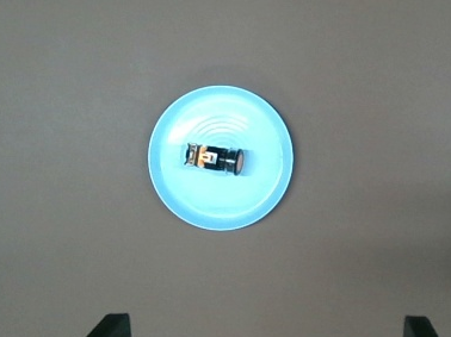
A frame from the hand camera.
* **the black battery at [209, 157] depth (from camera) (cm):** 57.1
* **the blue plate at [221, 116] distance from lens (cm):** 59.9
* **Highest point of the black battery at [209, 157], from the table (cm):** 3.7
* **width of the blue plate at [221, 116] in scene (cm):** 18.6
